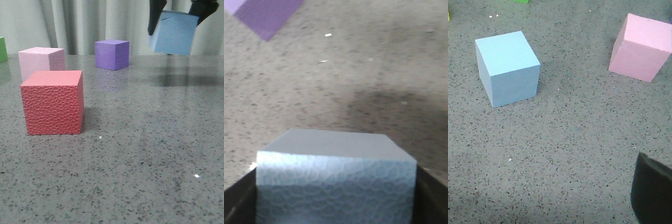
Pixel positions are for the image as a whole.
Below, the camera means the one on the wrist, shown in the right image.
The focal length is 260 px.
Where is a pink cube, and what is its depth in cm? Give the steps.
Pixel: (642, 47)
Edge pixels: (635, 78), (650, 19)
Size in the image = sqrt((650 - 635)^2 + (78 - 19)^2) = 61 px
Actual size ≈ 8.2 cm
Distance from the camera = focal length * actual size / size in the image = 260 * 8.2 / 61 = 35.0 cm
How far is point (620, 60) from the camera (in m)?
0.36
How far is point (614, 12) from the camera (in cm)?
46.8
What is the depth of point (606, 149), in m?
0.31
